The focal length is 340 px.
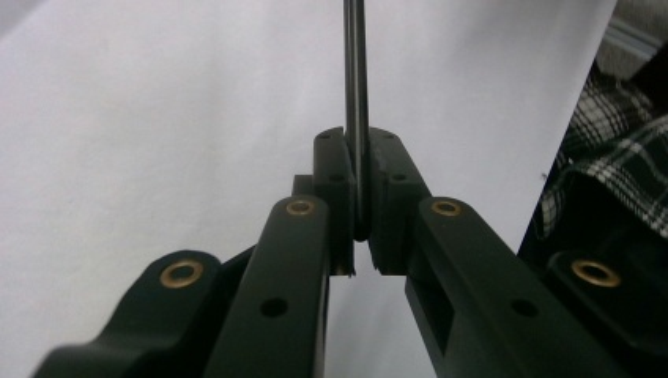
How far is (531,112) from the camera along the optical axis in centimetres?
17.9

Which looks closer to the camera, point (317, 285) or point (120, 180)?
point (317, 285)

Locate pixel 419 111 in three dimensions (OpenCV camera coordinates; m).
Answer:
(0.043, -0.040, 0.173)

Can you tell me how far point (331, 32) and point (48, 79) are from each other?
0.141 meters

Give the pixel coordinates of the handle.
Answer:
(355,77)

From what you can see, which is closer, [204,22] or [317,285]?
[317,285]

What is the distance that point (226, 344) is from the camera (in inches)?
1.76

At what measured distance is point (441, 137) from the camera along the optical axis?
6.67 inches

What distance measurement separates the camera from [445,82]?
180mm

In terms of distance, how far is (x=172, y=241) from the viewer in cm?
14.4

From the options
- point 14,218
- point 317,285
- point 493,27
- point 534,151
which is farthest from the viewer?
point 493,27

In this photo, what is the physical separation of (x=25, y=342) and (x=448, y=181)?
0.604ft

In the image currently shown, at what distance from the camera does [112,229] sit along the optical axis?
143 millimetres

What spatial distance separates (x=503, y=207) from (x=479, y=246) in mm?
108

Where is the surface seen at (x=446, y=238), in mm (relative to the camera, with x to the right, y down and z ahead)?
(23, 10, 69)

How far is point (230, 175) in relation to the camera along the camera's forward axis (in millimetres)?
155

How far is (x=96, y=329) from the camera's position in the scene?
131mm

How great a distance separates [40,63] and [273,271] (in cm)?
18.5
